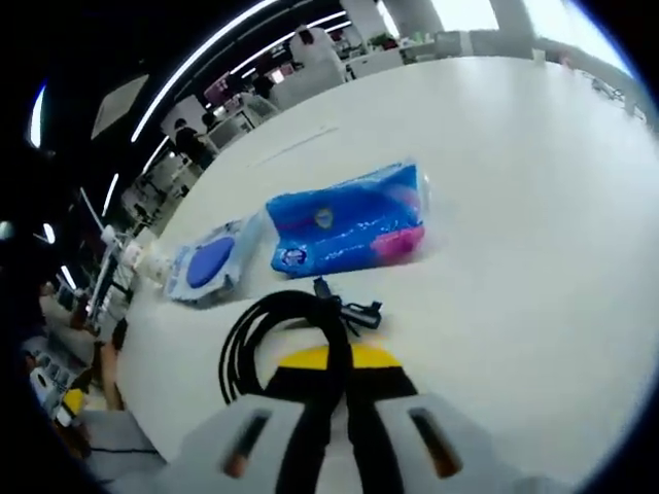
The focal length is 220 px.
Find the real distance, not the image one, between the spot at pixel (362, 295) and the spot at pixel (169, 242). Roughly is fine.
The distance is about 61 cm.
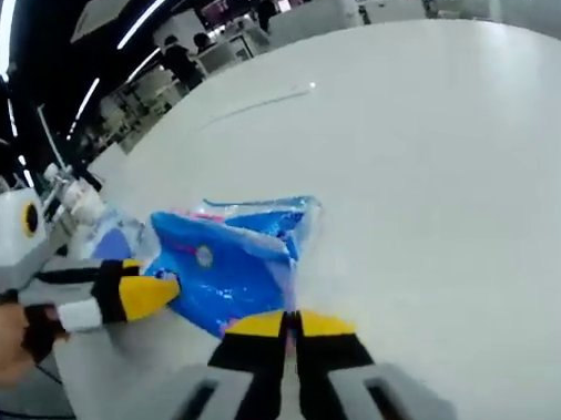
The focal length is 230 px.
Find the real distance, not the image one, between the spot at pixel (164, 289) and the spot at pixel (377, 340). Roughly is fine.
The distance is about 14 cm.
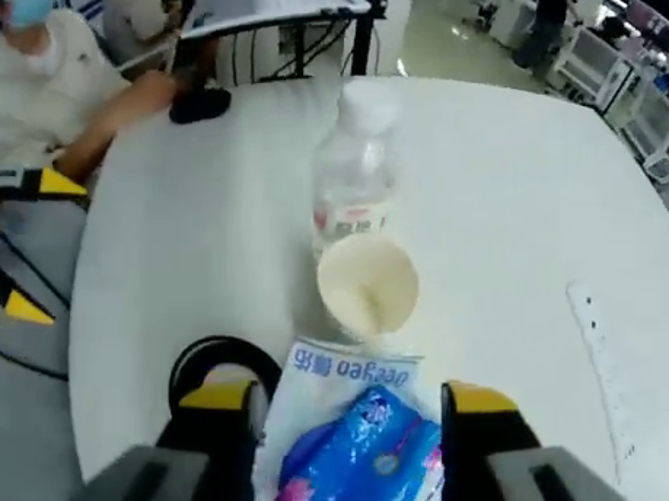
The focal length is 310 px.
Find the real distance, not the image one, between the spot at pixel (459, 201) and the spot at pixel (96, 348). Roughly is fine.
The distance is about 44 cm.
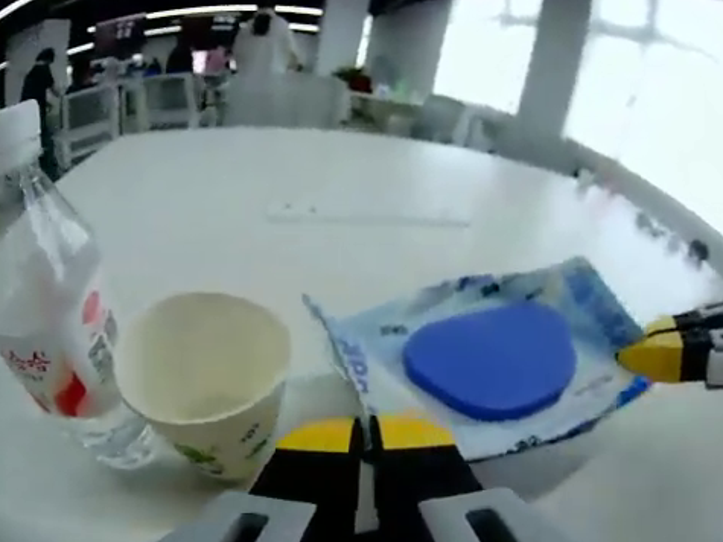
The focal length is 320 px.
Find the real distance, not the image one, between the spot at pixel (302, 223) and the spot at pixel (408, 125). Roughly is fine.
The distance is about 297 cm.
